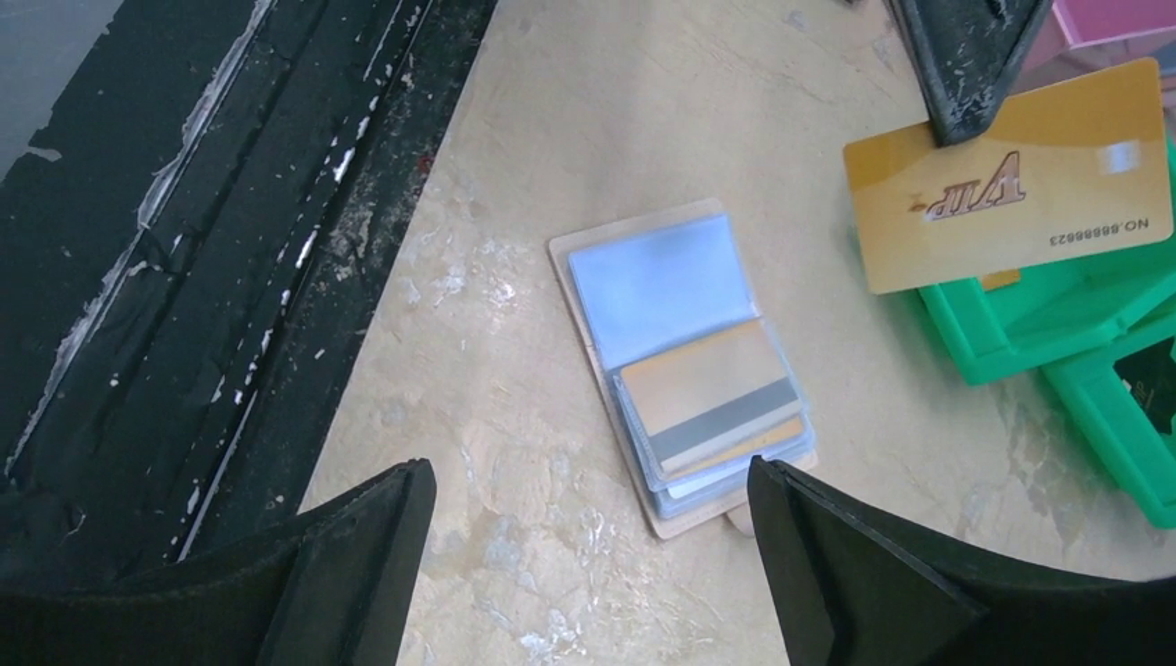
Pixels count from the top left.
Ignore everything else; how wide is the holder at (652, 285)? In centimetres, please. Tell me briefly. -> 9.8 cm or so.
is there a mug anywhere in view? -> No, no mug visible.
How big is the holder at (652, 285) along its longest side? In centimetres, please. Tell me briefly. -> I'd say 17.1 cm.
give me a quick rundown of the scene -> A card holder with clear bluish sleeves lies open on a worn beige surface, between two dark gripper fingers at the bottom edge. At upper right, a dark pointed tool or finger overlaps a card, with plastic containers behind it. A scuffed dark edge runs along the left side.
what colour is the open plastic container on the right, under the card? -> It's green.
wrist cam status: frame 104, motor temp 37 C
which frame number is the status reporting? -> Frame 104
